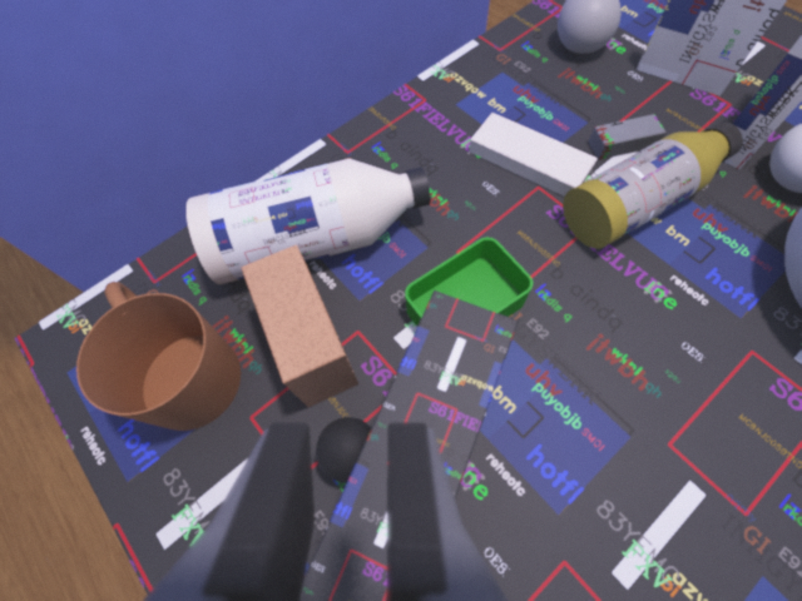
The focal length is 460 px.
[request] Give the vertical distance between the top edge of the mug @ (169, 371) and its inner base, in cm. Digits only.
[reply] 6.5
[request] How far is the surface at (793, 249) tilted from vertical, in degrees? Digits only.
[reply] 9
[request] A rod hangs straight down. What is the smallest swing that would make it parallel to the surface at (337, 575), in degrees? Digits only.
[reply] 90
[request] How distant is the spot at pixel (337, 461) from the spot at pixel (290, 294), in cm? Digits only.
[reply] 10.6
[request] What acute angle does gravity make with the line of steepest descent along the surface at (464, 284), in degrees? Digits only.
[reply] 90
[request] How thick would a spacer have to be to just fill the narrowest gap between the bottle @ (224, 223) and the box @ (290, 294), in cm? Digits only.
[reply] 1.2
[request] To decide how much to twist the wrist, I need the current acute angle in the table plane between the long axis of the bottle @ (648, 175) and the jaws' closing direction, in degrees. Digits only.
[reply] 30
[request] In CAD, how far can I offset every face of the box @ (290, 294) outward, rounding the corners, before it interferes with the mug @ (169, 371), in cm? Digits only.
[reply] 3.2
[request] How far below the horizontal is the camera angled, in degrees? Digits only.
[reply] 65
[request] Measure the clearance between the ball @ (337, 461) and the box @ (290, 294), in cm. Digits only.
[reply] 2.2
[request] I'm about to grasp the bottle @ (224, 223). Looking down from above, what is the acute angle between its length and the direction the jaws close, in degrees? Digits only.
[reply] 15
